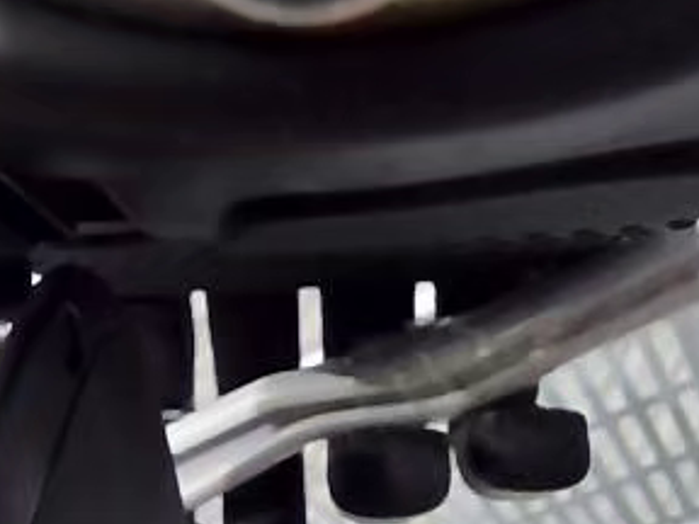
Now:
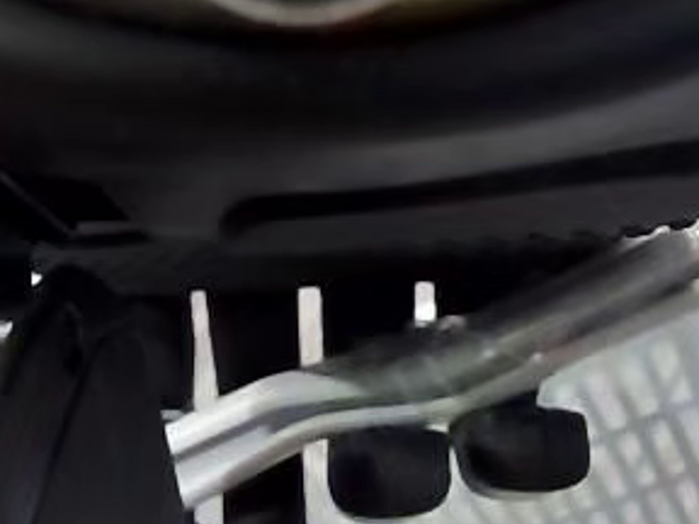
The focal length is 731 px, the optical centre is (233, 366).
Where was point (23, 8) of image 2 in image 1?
on the gripper
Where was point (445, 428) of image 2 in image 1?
on the gripper
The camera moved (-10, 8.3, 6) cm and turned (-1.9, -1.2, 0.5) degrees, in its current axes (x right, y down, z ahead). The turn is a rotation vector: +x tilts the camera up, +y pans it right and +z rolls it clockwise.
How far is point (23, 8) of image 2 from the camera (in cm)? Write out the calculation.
Match in image 1: it moves with the camera, so can't triangulate
Estimated depth ≈ 4.5 cm
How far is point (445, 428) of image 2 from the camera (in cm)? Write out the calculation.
Match in image 1: it moves with the camera, so can't triangulate
Estimated depth ≈ 12.2 cm
